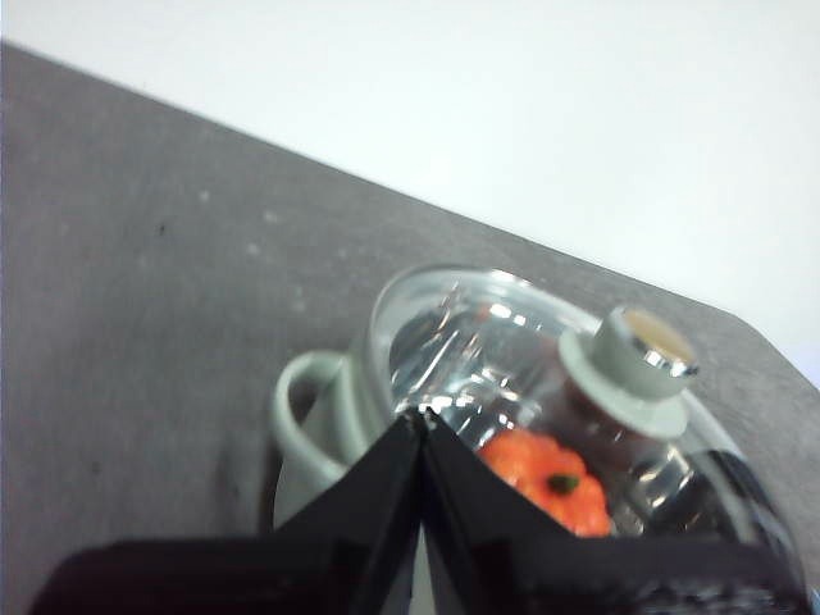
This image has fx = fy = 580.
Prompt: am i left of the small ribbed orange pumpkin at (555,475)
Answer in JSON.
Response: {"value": true}

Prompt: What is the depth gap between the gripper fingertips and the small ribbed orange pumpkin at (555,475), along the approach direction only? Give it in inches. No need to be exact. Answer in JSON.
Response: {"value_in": 5}

